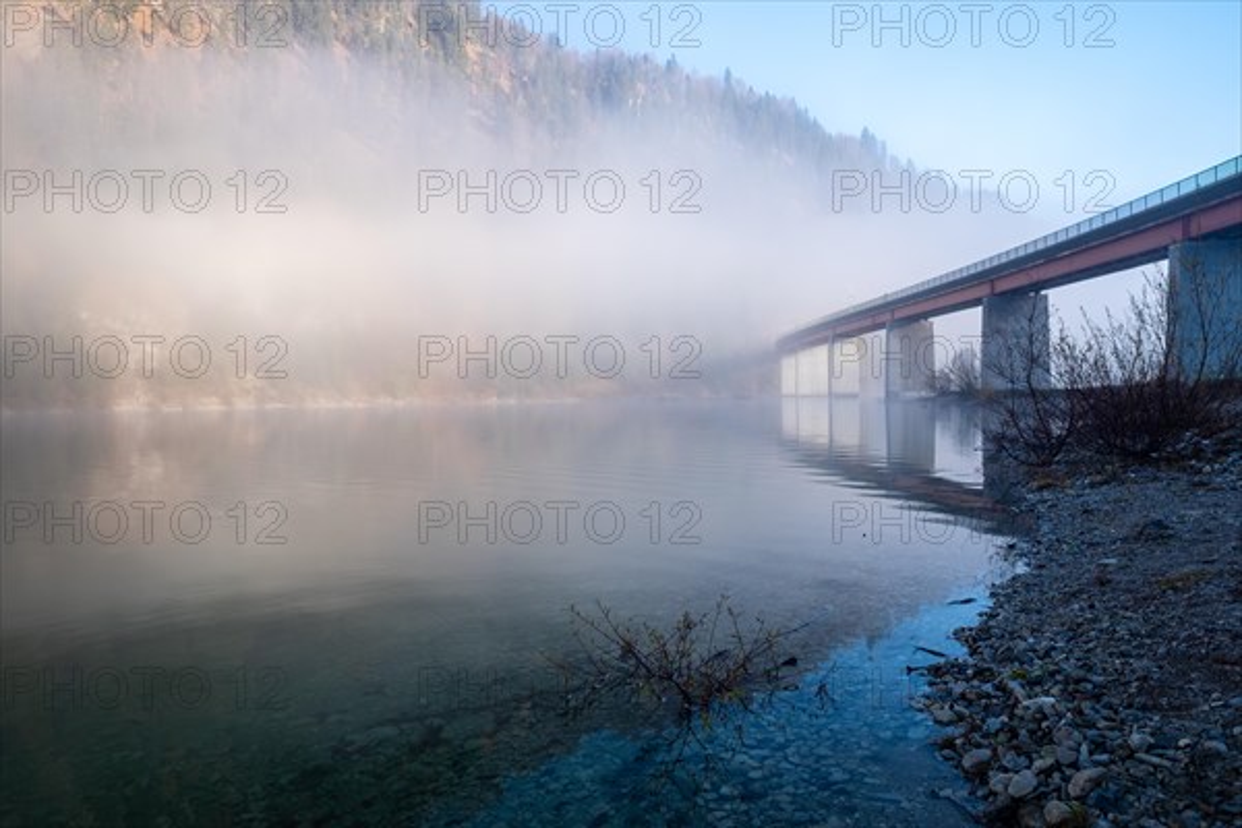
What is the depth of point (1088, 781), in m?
4.78
